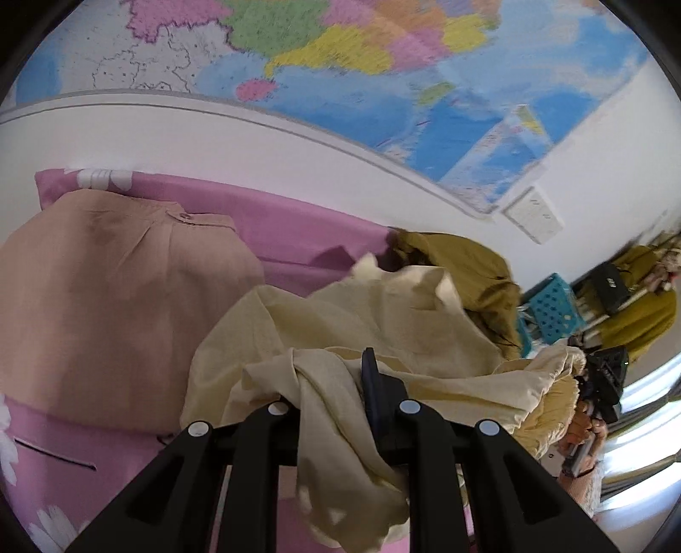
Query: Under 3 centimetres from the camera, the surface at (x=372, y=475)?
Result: No
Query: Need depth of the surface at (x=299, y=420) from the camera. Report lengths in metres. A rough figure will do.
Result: Approximately 0.08 metres
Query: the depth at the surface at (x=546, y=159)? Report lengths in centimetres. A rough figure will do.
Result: Approximately 29 centimetres
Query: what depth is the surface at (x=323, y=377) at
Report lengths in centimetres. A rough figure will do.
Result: Approximately 9 centimetres
